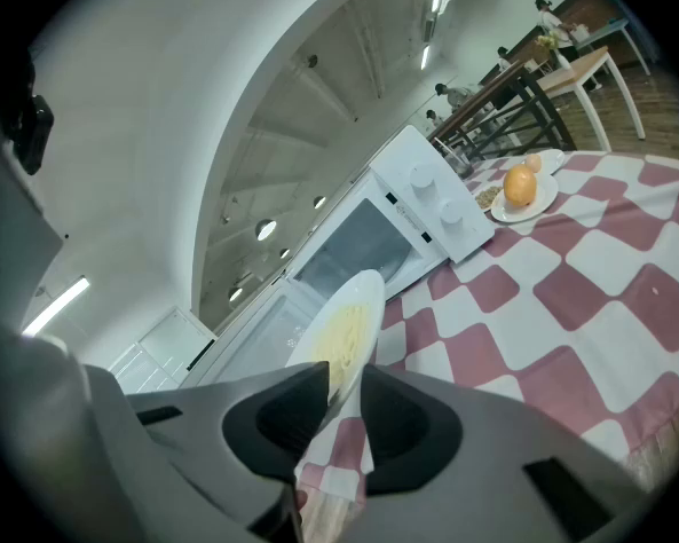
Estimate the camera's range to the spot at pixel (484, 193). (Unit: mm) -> About 349 mm
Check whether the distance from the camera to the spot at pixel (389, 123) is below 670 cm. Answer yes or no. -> Yes
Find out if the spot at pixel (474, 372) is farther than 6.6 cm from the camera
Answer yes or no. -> Yes
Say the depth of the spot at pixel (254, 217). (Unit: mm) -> About 4226 mm
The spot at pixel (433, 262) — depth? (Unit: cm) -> About 32.5 cm
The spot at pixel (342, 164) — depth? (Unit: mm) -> About 4592 mm
